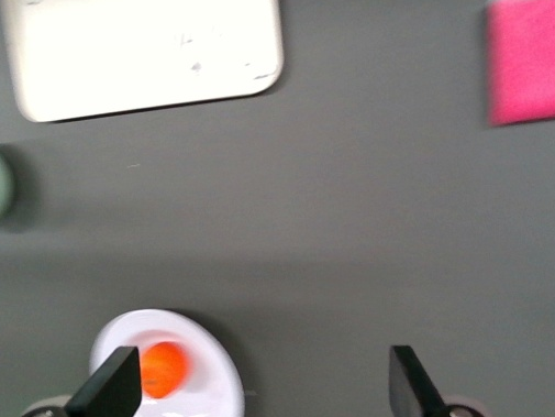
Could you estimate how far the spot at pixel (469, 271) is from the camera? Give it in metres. 0.437 metres
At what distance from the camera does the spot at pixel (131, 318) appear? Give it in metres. 0.557 metres
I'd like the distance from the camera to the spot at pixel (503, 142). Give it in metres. 0.409 metres
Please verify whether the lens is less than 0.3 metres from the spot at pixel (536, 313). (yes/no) no
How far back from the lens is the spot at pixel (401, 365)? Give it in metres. 0.131 metres
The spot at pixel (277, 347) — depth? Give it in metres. 0.523 metres
